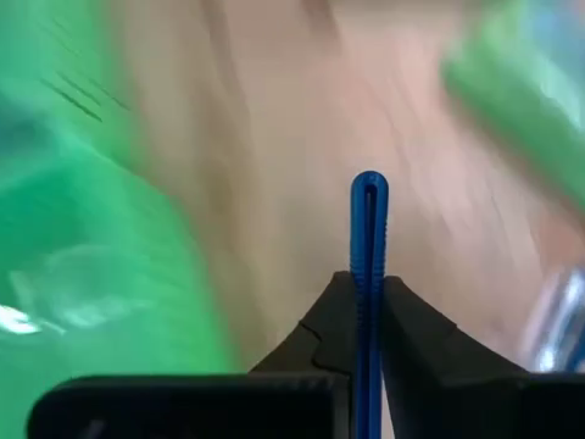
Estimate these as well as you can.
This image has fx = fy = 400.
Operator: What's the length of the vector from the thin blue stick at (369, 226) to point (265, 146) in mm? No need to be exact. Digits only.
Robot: 74
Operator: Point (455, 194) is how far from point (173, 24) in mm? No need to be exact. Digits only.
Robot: 139
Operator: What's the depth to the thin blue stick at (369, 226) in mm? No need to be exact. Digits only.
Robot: 101
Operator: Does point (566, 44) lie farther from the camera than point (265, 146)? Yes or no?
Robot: No
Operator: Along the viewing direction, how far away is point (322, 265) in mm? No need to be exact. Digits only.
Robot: 150
